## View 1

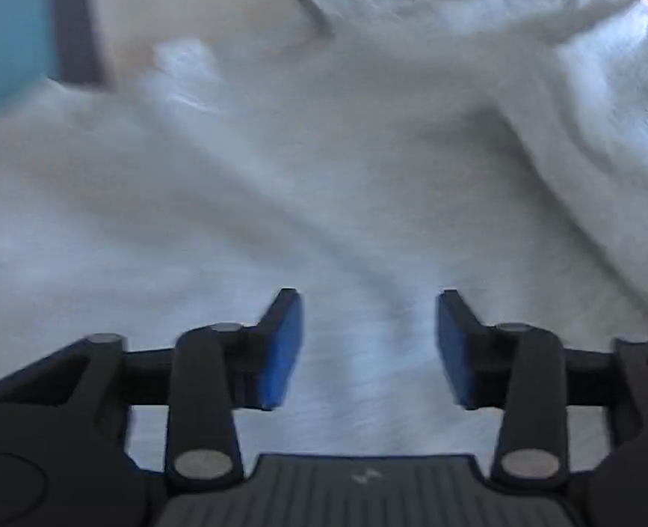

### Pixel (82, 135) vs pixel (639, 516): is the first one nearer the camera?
No.

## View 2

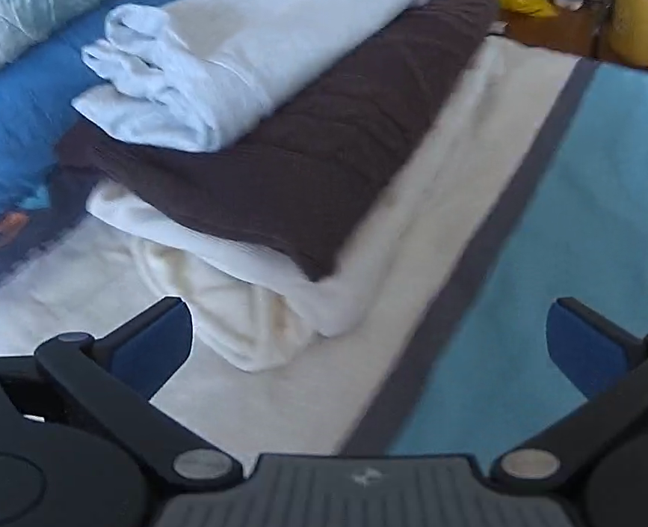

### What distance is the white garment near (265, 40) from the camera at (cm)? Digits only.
36

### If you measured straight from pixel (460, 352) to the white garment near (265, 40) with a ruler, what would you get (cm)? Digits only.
26

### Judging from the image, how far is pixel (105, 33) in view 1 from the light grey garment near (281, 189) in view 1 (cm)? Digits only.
23

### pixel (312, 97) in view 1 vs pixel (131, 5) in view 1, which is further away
pixel (131, 5) in view 1

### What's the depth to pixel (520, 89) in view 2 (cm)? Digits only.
60

